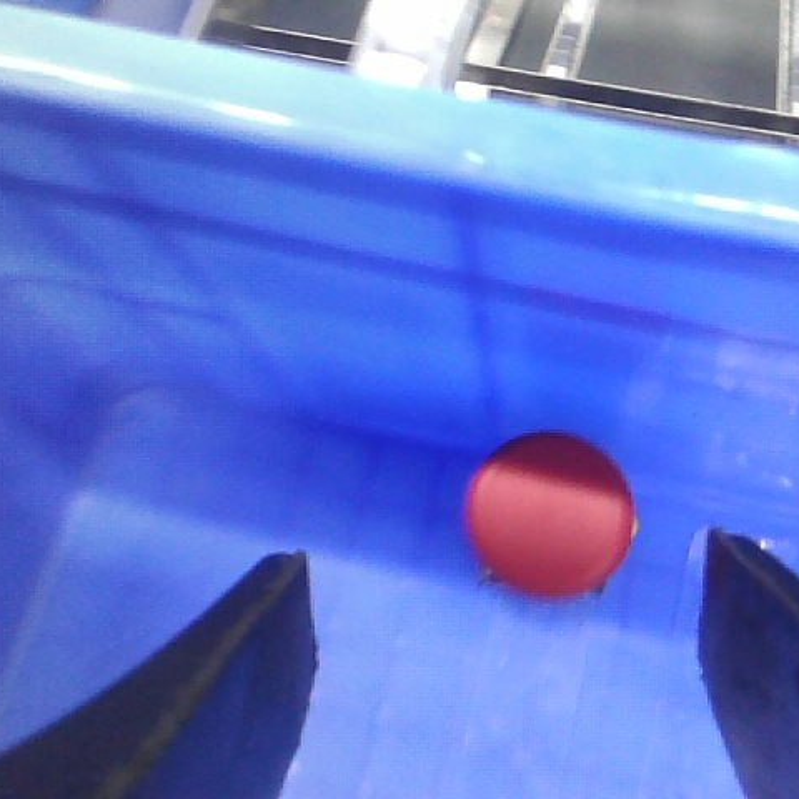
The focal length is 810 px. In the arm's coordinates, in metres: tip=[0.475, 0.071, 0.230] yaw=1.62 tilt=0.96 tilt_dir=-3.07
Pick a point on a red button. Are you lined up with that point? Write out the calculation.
Red button: pixel (550, 503)
Spot straight below the gripper: (529, 771)
Gap right in the picture ≈ 0.009 m
Gap up in the picture ≈ 0.039 m
Picture right, in the arm's axes = (cos(yaw), sin(yaw)) = (cos(1.62), sin(1.62)) = (-0.049, 0.999)
Picture up, in the arm's axes = (-sin(yaw), cos(yaw)) = (-0.999, -0.049)
Move = gap right × picture right + gap up × picture up = 0.009 × (-0.049, 0.999) + 0.039 × (-0.999, -0.049) = (-0.039, 0.007) m
New position = tip + move = (0.475, 0.071) + (-0.039, 0.007) = (0.436, 0.078) m
Distance to move = √((-0.039)² + 0.007²) = 0.040 m
Lined up (within 0.02 m)? 0.040 ≥ 0.02, so no
